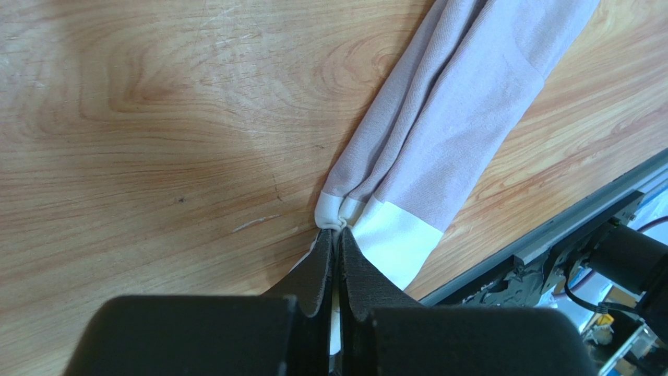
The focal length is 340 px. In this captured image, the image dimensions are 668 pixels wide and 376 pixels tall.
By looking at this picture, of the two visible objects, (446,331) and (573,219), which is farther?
(573,219)

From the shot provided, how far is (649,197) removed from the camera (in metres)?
0.479

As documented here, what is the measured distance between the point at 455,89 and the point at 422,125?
21 millimetres

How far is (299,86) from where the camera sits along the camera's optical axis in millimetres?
112

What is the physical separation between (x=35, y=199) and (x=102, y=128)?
25 mm

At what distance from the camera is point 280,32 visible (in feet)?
0.330

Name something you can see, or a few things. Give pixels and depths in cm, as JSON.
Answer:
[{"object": "smooth wood-grain table", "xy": [149, 117], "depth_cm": 9.2}]

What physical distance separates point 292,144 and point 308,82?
22mm

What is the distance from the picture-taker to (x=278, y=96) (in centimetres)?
11.0

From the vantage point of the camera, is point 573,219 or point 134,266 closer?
point 134,266

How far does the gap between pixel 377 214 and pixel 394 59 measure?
6.4cm

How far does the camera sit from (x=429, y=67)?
0.133 metres

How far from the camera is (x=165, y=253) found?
11.5cm

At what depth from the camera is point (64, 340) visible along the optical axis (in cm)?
11.0

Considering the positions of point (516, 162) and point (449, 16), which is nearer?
point (449, 16)

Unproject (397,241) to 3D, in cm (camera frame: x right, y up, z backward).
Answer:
(2.8, -2.4, -16.2)

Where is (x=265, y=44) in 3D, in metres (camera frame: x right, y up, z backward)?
(-0.022, 0.043, -0.100)

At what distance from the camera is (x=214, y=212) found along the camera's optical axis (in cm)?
11.8
